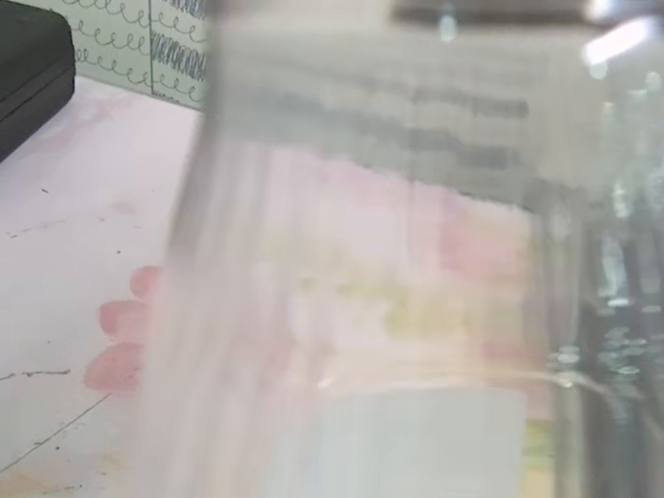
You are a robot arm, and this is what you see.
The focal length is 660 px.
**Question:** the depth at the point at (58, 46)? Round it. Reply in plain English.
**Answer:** Close to 53 cm.

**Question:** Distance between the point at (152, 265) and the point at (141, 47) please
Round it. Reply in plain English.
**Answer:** Just about 33 cm.

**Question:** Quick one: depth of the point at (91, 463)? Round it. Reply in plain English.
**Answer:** About 31 cm.

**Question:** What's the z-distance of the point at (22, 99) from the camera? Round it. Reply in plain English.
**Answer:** 50 cm from the camera.

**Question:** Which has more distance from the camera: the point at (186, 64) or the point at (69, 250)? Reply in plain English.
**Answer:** It's the point at (186, 64).

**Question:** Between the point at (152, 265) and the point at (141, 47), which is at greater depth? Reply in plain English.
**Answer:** The point at (141, 47) is farther.

